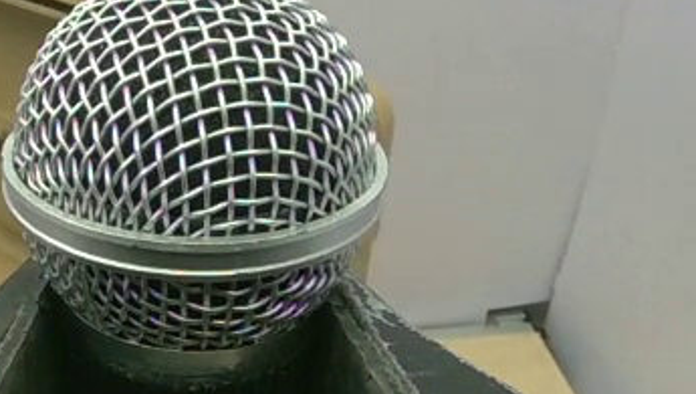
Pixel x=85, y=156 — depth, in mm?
Looks like 97 millimeters.
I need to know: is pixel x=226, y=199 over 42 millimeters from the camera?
yes
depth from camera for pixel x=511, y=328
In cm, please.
Looks like 87.5 centimeters.
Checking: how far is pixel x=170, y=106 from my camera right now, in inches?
Depth: 3.8 inches.
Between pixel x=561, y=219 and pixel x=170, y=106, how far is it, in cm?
Straight line: 76.6 centimeters.
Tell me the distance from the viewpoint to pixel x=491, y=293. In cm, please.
Somewhere near 87.0 centimeters.
